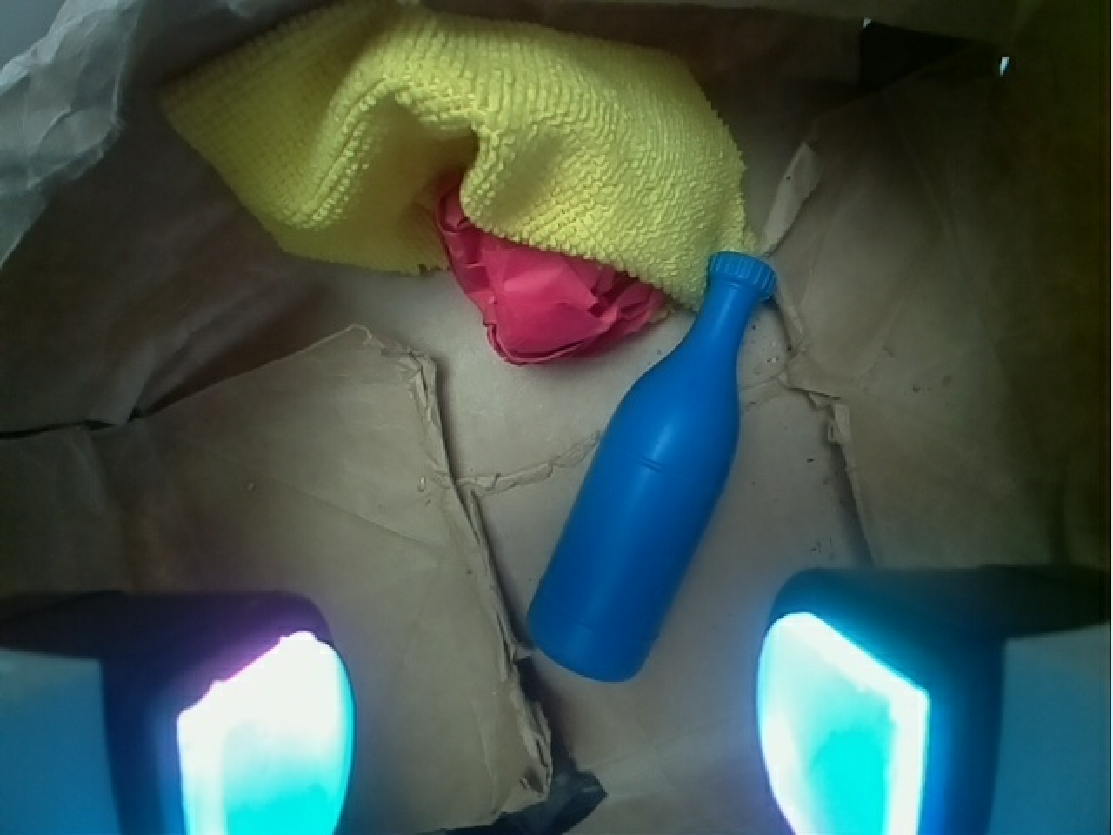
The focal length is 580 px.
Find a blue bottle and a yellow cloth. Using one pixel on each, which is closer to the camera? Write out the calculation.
Blue bottle: at (647, 489), depth ≈ 14.6 cm
Yellow cloth: at (524, 140), depth ≈ 9.8 cm
Comparison: 9.8 < 14.6
Closer: yellow cloth
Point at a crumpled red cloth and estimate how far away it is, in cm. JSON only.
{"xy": [541, 286], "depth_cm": 13.2}
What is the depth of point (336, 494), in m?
0.189
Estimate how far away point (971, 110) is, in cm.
15.3
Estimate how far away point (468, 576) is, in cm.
18.2
